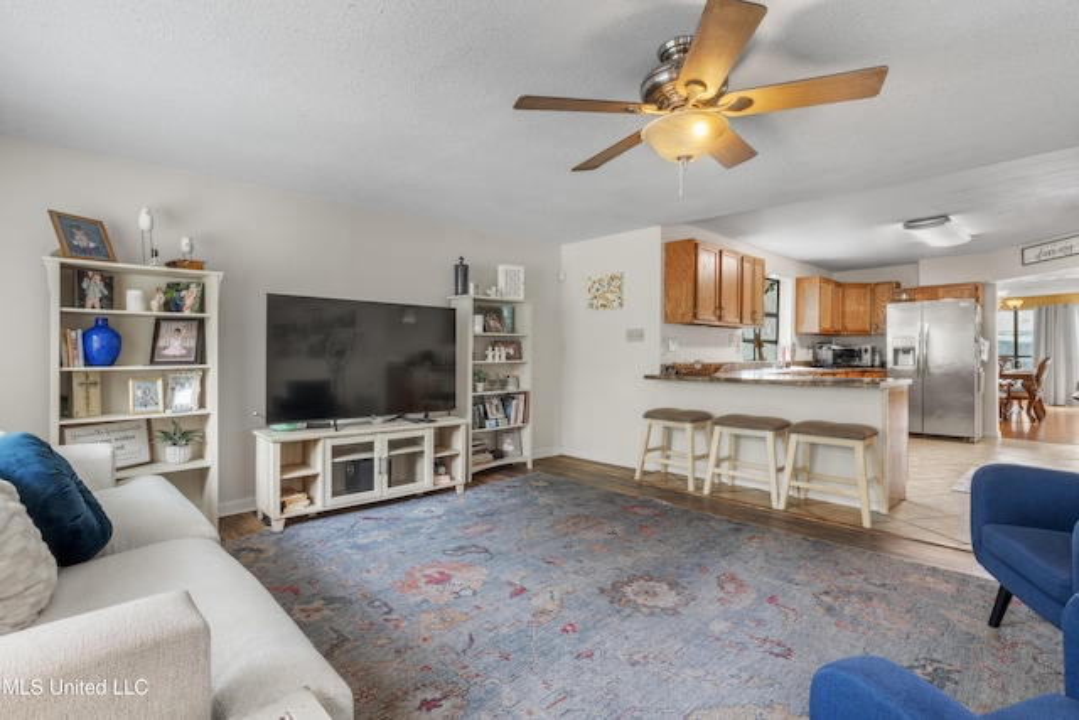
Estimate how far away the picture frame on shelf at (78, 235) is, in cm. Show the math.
Endpoints: (48, 210), (116, 260)
True size ≈ 46.8 cm
Apparent size = √((116 − 48)² + (260 − 210)²) = 84 px
Focal length ≈ 490 px
Depth = focal length × true size / apparent size = 490 × 46.8 / 84 = 273.0 cm
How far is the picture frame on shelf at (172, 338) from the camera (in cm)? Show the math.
Endpoints: (151, 343), (202, 343)
True size ≈ 30.9 cm
Apparent size = 202 − 151 = 51 px
Depth = focal length × true size / apparent size = 490 × 30.9 / 51 = 296.9 cm
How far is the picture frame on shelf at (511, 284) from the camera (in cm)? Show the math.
Endpoints: (510, 264), (511, 298)
True size ≈ 32.7 cm
Apparent size = √((511 − 510)² + (298 − 264)²) = 34 px
Depth = focal length × true size / apparent size = 490 × 32.7 / 34 = 471.3 cm
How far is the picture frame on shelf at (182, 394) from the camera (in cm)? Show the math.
Endpoints: (184, 371), (184, 412)
True size ≈ 25.5 cm
Apparent size = 412 − 371 = 41 px
Depth = focal length × true size / apparent size = 490 × 25.5 / 41 = 304.8 cm
